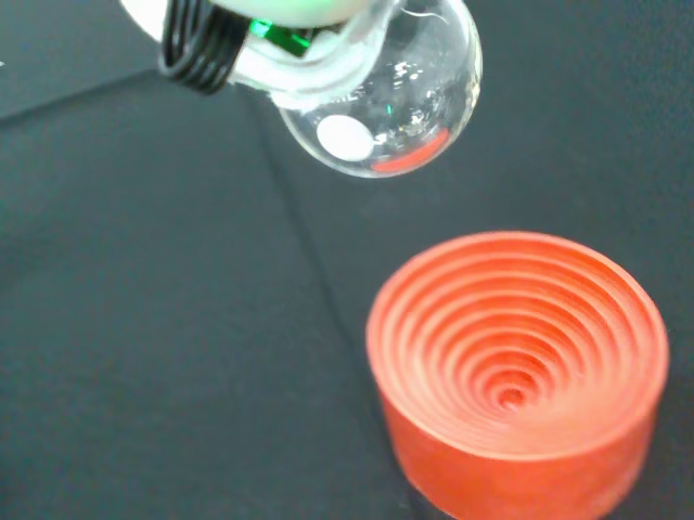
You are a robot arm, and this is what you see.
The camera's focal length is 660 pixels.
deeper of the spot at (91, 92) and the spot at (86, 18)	The spot at (86, 18)
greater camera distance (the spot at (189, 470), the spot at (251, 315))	The spot at (251, 315)
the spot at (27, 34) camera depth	0.55 meters
